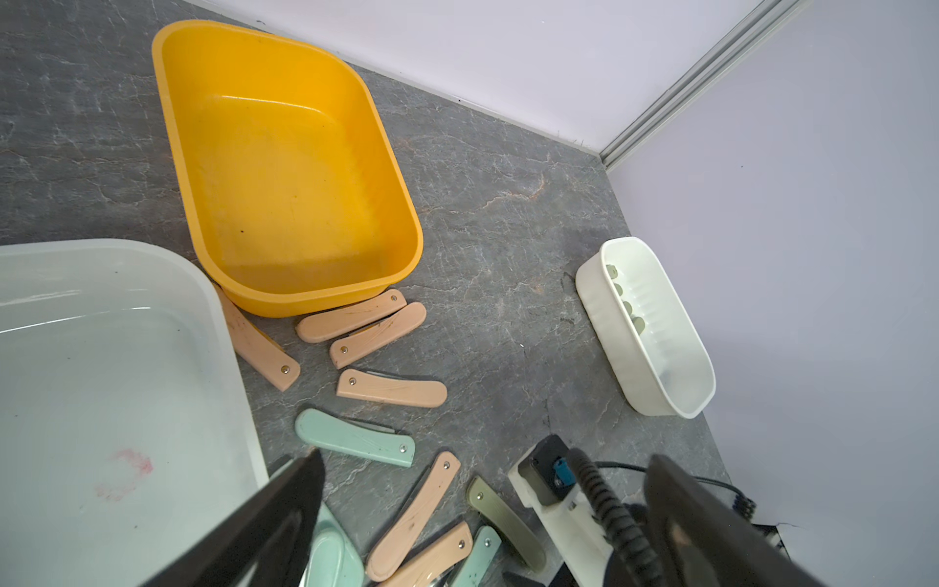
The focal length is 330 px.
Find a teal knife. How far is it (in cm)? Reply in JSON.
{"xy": [324, 431], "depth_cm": 25.5}
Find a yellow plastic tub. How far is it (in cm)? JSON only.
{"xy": [304, 227], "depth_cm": 31.6}
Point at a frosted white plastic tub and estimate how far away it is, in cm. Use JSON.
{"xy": [132, 461], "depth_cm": 20.3}
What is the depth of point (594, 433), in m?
0.41
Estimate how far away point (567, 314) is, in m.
0.47
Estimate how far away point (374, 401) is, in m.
0.29
